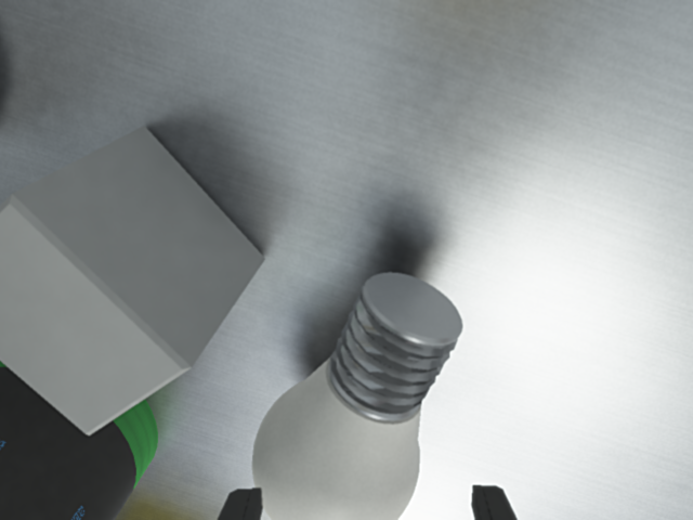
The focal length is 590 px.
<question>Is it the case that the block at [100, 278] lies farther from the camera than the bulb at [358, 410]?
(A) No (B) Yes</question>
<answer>A</answer>
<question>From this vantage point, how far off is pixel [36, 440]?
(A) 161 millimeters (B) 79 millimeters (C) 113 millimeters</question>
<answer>A</answer>
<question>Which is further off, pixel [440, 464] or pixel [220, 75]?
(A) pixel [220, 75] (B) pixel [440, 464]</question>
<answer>B</answer>
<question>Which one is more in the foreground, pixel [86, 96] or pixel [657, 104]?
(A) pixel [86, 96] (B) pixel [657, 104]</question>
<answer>B</answer>
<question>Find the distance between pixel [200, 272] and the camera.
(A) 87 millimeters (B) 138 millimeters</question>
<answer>B</answer>
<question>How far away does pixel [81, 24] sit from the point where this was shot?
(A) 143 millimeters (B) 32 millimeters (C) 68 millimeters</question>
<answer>A</answer>
